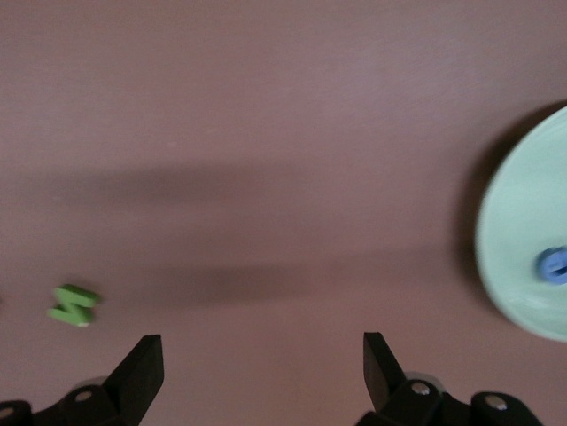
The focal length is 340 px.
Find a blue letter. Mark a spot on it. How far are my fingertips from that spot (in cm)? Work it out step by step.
Where the fingertips would meet: pixel (263, 339), depth ≈ 16.4 cm
Blue letter: pixel (553, 265), depth ≈ 27.9 cm
Ahead = object depth - fingertip depth = 27.9 - 16.4 = 11.5 cm
Right of the fingertips ≈ 23.1 cm
Down from the fingertips ≈ -1.8 cm
Distance = sqrt(ahead^2 + right^2 + down^2) = sqrt(11.5^2 + 23.1^2 + (-1.8)^2) = 25.9 cm
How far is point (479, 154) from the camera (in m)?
0.268
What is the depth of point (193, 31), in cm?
24.6
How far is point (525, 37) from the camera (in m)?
0.249
